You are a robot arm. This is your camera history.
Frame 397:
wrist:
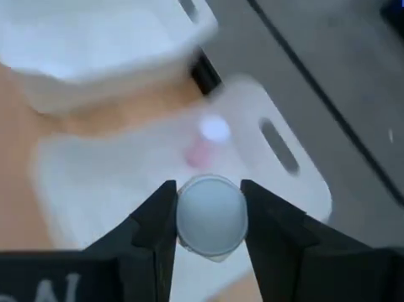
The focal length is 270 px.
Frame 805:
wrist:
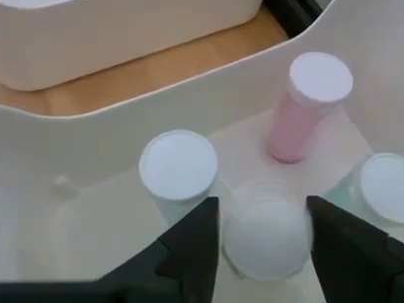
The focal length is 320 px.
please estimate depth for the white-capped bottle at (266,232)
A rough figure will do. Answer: It's about 0.09 m away.
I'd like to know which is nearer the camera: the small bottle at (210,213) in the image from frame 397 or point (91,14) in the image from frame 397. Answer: the small bottle at (210,213) in the image from frame 397
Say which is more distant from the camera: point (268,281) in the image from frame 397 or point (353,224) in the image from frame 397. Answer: Point (353,224) in the image from frame 397.
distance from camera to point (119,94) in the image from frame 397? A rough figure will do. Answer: Roughly 0.28 m from the viewpoint.
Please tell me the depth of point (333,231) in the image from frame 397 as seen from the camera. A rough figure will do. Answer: Somewhere near 0.07 m.
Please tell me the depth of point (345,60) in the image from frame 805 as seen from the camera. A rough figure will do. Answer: That's 0.16 m.
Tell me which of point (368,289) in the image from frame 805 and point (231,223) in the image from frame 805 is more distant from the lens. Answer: Point (231,223) in the image from frame 805 sits farther back.
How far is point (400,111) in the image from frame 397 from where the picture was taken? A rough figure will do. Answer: About 1.77 m from the camera.
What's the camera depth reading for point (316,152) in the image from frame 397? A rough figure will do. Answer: About 1.44 m.
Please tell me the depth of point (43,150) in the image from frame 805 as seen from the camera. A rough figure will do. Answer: Depth: 0.13 m.
